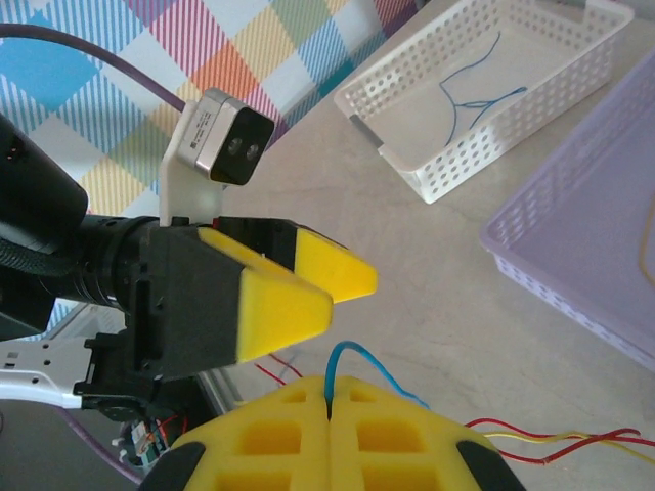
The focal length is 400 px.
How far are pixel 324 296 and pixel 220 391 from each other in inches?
16.43

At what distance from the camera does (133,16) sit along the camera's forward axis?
1.764ft

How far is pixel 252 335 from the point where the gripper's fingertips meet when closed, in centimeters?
5.7

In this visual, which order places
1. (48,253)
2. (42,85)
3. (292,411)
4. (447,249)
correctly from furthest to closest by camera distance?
1. (42,85)
2. (447,249)
3. (48,253)
4. (292,411)

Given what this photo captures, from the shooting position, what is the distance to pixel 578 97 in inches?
18.80

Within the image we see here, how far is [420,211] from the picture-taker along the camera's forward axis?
0.514 metres

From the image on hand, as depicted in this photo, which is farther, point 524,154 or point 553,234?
point 524,154

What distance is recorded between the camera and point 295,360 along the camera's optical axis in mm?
488

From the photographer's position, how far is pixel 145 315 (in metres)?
0.164

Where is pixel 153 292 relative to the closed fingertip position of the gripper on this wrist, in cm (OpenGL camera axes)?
(-6.9, 1.7, -6.7)

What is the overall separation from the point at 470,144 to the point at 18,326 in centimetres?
44.1

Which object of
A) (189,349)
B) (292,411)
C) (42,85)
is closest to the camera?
(292,411)

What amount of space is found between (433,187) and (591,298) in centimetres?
20.1

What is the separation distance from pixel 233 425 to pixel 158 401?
0.457 metres

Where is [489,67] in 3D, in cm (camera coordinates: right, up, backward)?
(24.1, 26.0, -57.6)

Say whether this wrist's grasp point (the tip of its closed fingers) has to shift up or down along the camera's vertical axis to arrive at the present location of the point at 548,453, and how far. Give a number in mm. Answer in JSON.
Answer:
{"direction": "down", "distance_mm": 142}

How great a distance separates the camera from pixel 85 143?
1.935 ft

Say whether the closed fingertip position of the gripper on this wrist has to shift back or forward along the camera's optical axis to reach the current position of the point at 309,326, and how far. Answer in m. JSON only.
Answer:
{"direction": "forward", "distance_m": 0.060}

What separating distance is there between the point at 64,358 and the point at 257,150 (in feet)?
1.087

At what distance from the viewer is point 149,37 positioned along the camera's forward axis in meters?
0.562

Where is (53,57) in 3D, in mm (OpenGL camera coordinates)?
(-347, 244, -514)

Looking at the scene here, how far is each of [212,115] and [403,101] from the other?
0.481 meters

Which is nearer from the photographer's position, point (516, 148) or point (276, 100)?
point (516, 148)

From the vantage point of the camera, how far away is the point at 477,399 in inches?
15.10

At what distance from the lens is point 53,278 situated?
9.11 inches

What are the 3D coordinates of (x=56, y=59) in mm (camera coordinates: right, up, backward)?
(-345, 243, -517)
